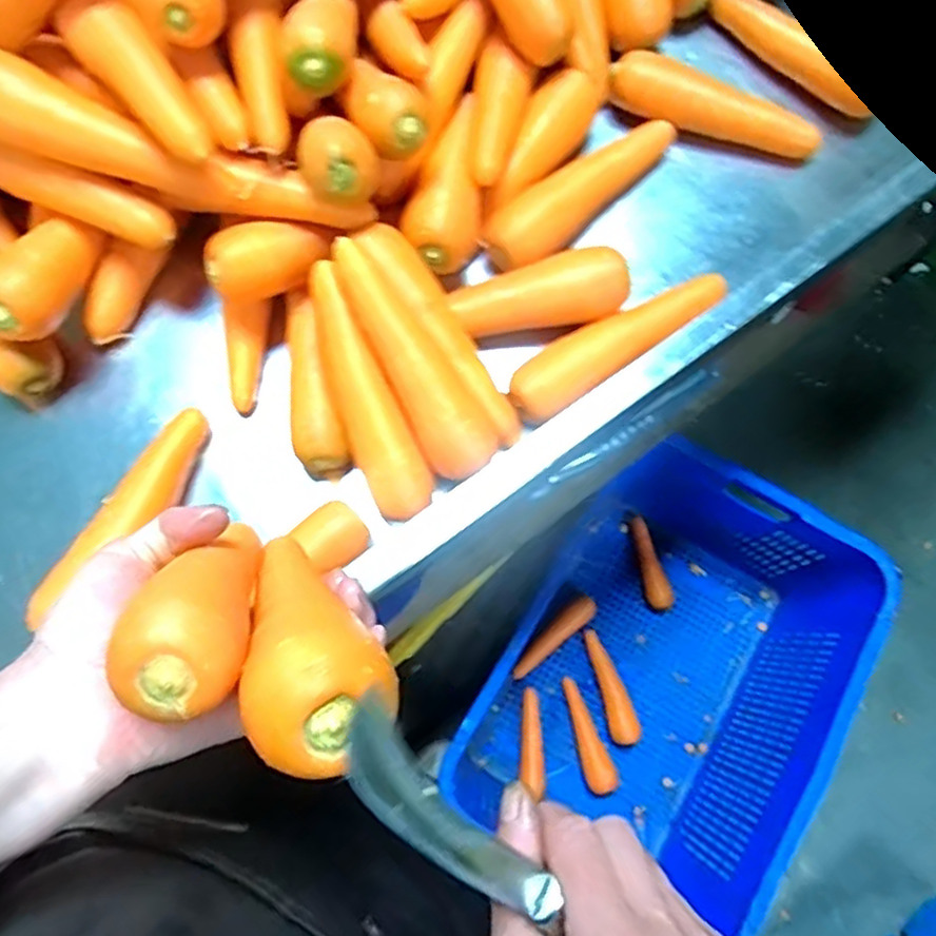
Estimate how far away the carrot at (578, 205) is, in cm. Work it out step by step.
Endpoints: (489, 256), (676, 132)
True size ≈ 16.8 cm
Apparent size = √((676 − 489)² + (256 − 132)²) = 224 px
Focal length ≈ 720 px
Distance from the camera = focal length × true size ÷ apparent size = 720 × 16.8 ÷ 224 = 54.0 cm
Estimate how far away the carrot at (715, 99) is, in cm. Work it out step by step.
Endpoints: (610, 71), (822, 144)
True size ≈ 17.7 cm
Apparent size = √((822 − 610)² + (144 − 71)²) = 224 px
Distance from the camera = focal length × true size ÷ apparent size = 720 × 17.7 ÷ 224 = 56.9 cm
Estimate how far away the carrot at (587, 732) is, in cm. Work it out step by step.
Endpoints: (565, 677), (608, 795)
True size ≈ 20.6 cm
Apparent size = √((608 − 565)² + (795 − 677)²) = 126 px
Distance from the camera = focal length × true size ÷ apparent size = 720 × 20.6 ÷ 126 = 117.7 cm
